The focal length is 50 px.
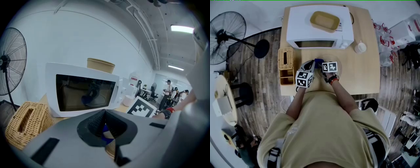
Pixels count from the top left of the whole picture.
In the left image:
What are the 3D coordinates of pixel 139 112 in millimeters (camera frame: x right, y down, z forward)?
(89, 71, 103)

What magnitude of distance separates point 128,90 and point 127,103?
1.23 m

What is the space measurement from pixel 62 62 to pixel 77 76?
81.2cm

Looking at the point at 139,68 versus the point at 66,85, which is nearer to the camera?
the point at 66,85

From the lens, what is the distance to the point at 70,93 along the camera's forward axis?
0.570ft

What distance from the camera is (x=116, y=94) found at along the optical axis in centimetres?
28.1

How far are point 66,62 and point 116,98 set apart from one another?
90.3cm

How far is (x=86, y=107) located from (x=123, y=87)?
0.25m

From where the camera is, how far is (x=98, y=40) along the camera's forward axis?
2.582ft

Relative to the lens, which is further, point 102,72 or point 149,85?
point 149,85

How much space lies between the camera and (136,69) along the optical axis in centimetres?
168.0

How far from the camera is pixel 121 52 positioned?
113.8 centimetres

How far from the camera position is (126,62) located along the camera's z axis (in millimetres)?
1320

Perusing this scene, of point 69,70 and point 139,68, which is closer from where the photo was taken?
point 69,70

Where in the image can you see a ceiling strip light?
[182,28]

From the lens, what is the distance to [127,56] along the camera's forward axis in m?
1.28

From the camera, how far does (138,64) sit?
169.2 centimetres

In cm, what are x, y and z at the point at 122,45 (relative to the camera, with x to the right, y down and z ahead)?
(48.3, -104.1, 109.4)
